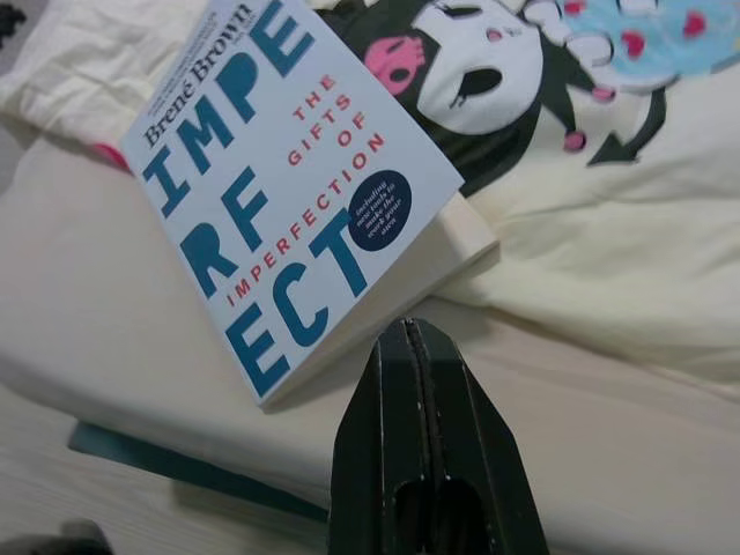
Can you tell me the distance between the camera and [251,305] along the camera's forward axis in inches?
9.22

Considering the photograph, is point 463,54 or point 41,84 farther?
point 41,84

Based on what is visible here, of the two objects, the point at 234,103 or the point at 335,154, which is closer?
the point at 335,154

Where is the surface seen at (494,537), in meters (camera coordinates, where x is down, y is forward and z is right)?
(0.033, 0.061, 0.016)

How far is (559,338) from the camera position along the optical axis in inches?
8.92

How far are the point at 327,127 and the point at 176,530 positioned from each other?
1.861ft

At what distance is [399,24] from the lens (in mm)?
281

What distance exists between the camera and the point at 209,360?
0.820 ft

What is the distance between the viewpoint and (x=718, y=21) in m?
0.250

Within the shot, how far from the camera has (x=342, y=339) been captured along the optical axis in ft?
0.749

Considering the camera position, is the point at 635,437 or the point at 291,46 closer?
the point at 635,437

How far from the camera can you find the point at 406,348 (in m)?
0.090

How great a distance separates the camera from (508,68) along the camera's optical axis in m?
0.251

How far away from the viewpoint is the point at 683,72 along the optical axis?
9.28 inches

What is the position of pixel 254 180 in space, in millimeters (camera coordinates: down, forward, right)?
(-47, 240, -58)

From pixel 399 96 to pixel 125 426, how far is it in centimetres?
23.3

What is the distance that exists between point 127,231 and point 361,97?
17.3 cm

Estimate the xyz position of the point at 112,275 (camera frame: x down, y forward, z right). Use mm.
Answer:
(0, 280, -151)

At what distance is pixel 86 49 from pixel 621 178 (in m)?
0.336

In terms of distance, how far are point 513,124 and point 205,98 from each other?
167 millimetres

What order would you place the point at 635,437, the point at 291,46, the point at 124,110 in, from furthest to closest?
the point at 124,110
the point at 291,46
the point at 635,437

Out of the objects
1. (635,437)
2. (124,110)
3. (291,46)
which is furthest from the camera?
(124,110)

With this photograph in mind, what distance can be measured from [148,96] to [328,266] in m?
0.191
